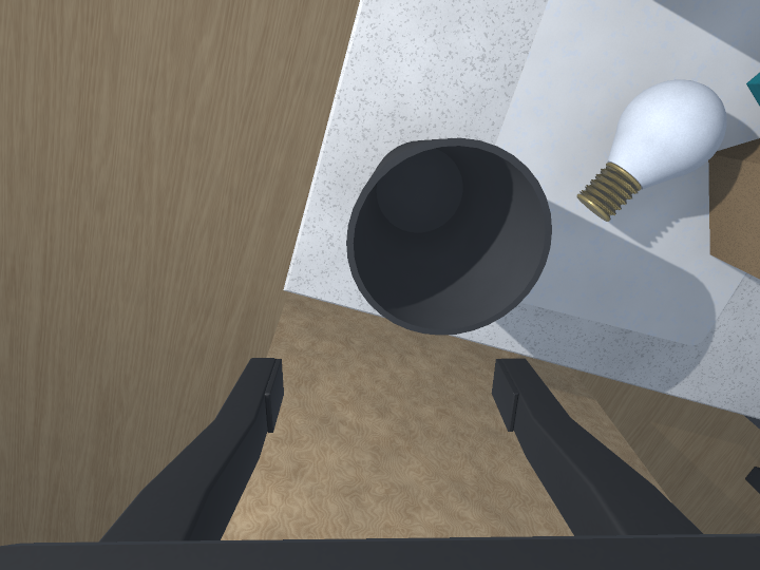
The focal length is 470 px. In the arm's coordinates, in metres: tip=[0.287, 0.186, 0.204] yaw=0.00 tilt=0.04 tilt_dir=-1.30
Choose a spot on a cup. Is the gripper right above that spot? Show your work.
Cup: at (449, 235)
Spot straight below the gripper: (374, 228)
Offset right in the image ≈ 0.048 m
Offset up in the image ≈ -0.011 m
Image right, in the arm's axes = (cos(yaw), sin(yaw)) = (cos(0.00), sin(0.00)) = (1.000, 0.000)
Image up, in the arm's axes = (-sin(yaw), cos(yaw)) = (0.000, 1.000)
Move = offset right × image right + offset up × image up = 0.048 × (1.000, 0.000) + (-0.011) × (0.000, 1.000) = (0.048, -0.011) m
Target = tip + move = (0.287, 0.186) + (0.048, -0.011) = (0.335, 0.175) m
Length of the move = √(0.048² + (-0.011)²) = 0.049 m
Lined up (within 0.02 m)? 0.049 ≥ 0.02, so no
